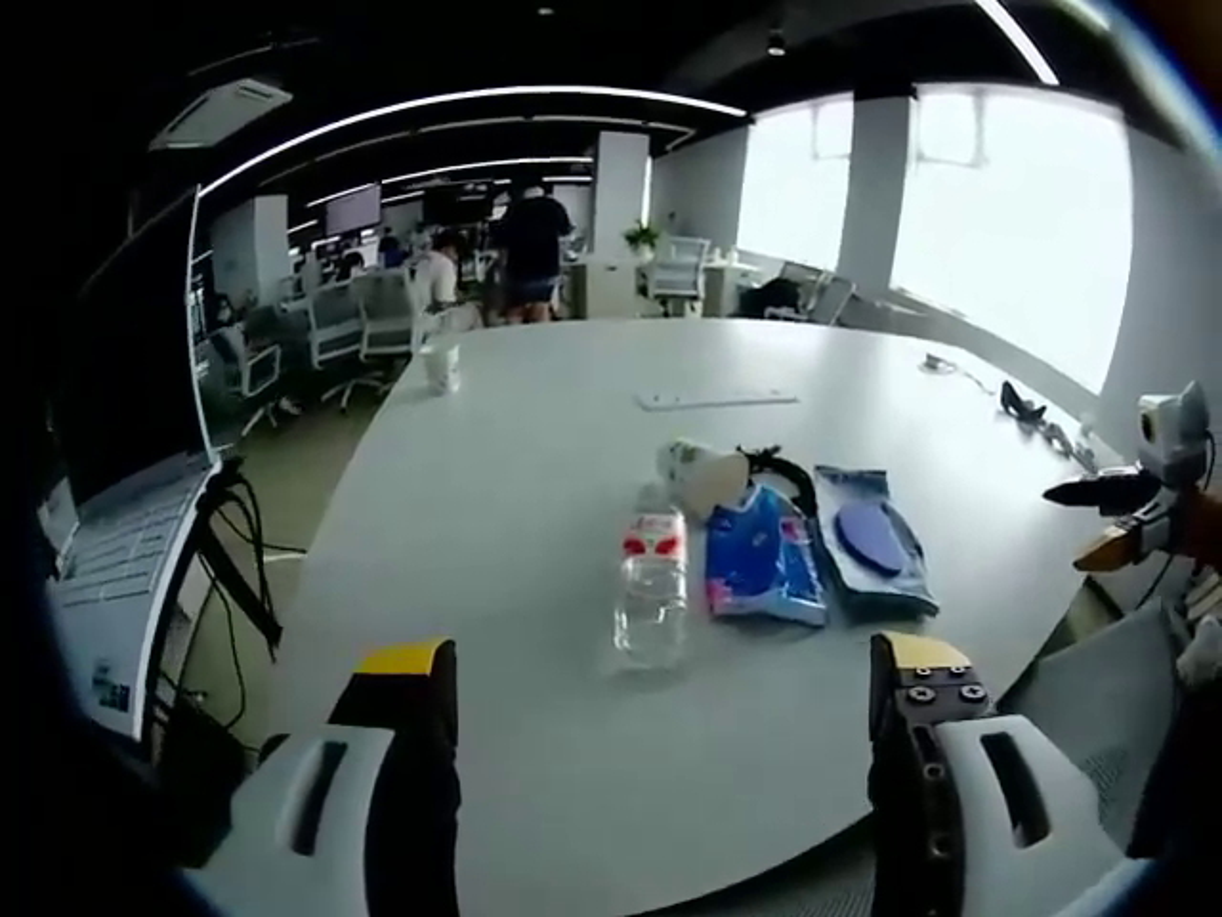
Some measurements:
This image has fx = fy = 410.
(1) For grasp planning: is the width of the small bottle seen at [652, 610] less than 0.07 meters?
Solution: yep
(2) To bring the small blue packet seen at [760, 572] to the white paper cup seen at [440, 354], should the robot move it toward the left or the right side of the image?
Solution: left
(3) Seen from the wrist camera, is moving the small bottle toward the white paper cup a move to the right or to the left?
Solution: left
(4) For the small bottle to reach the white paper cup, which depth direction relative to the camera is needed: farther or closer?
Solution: farther
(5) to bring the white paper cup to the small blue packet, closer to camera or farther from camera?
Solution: closer
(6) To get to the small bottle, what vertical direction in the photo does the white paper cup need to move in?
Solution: down
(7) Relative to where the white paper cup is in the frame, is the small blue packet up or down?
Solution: down
